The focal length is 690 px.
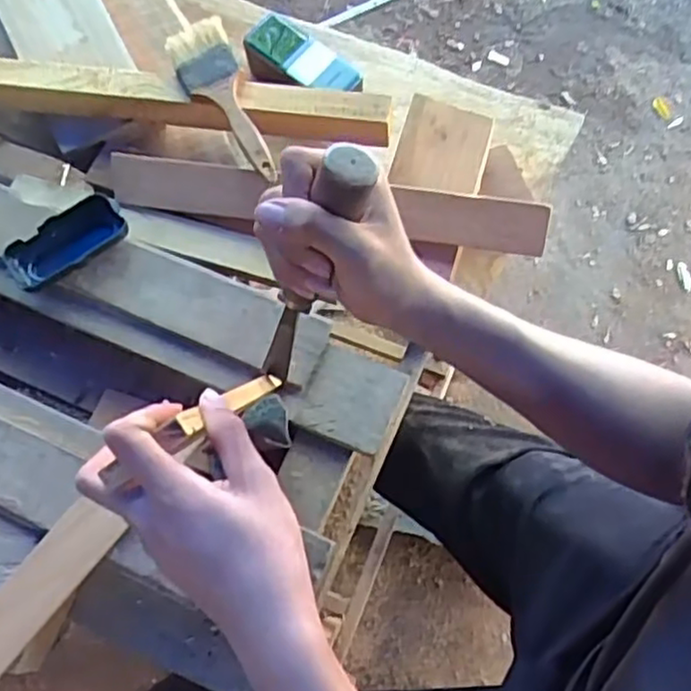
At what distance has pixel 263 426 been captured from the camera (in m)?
0.611

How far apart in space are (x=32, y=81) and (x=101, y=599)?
19.37 inches

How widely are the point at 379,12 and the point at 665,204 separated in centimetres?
71.3

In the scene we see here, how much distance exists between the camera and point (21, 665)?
563mm

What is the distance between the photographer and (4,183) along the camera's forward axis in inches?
27.34

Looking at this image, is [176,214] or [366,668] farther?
[366,668]

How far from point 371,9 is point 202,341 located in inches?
45.29

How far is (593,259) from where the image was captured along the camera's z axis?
1337mm

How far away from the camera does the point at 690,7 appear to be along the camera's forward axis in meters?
1.436

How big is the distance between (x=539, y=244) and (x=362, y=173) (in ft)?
1.009

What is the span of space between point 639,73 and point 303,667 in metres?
1.438

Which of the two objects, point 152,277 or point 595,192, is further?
point 595,192

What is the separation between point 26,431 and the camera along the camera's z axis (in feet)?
1.969

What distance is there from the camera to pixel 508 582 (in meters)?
0.646

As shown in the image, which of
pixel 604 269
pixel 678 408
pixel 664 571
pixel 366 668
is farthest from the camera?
pixel 604 269

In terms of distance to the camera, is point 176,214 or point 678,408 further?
point 176,214

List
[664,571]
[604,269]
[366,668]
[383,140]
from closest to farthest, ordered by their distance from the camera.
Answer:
[664,571], [383,140], [366,668], [604,269]

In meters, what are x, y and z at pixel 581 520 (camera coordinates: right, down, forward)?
(0.212, 0.157, 0.619)

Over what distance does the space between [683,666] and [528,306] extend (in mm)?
962

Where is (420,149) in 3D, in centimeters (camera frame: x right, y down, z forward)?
(7.1, -18.5, 65.3)

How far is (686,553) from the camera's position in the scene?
0.540 meters

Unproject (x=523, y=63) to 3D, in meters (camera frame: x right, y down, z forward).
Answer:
(0.368, -0.585, 1.429)

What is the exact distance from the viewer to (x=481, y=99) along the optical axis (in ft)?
2.404
